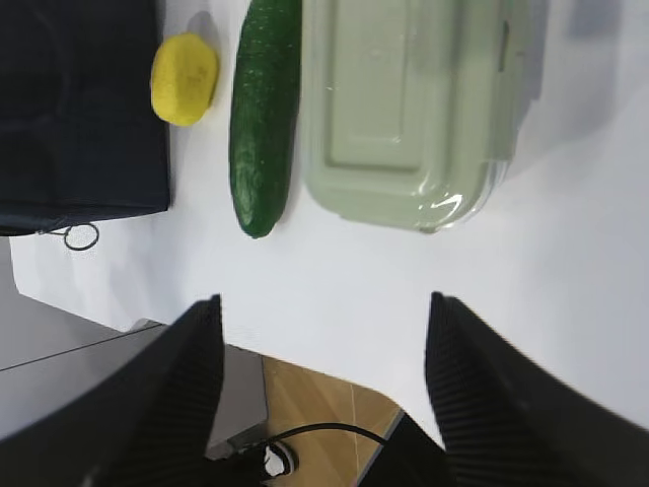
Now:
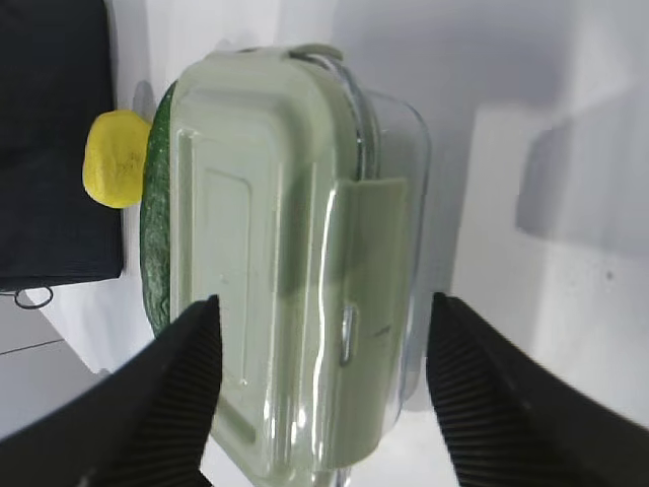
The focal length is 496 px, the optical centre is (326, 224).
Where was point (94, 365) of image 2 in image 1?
[123, 321]
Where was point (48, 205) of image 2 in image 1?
[108, 131]
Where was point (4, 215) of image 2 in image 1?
[70, 137]
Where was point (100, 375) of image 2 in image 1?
[132, 329]
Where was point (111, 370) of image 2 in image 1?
[147, 317]
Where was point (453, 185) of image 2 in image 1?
out of view
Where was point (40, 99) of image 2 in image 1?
[104, 29]
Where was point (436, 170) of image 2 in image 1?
out of view
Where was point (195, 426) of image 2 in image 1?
on the gripper
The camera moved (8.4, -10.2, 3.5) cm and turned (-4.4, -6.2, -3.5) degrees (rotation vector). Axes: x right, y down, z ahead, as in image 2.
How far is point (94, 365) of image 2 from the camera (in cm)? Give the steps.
Same point in image 1: (123, 321)
Lens distortion: small
With the camera's turn undone = (123, 321) rotated by (4.4, 6.2, 3.5) degrees = (181, 269)
Disparity in y = 269 − 365 = -96 px
Pixels from centre = 269 − 224 = 45 px
Depth = (focal length × move down − pixels from centre × move ahead) ÷ disparity = (496 × (-10.2) − 45 × 3.5) ÷ (-96) = (-5059.2 − 157.5) ÷ (-96) = -5216.7 ÷ (-96) = 54.3 cm
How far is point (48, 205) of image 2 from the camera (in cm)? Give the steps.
Same point in image 1: (108, 131)
Lens distortion: small
With the camera's turn undone = (108, 131) rotated by (4.4, 6.2, 3.5) degrees = (173, 84)
Disparity in x = 173 − 48 = 125 px
Pixels from centre = 173 − 326 = -153 px
Depth = (focal length × move right − pixels from centre × move ahead) ÷ disparity = (496 × 8.4 − (-153) × 3.5) ÷ 125 = (4166.4 − (-535.5)) ÷ 125 = 4701.9 ÷ 125 = 37.6 cm
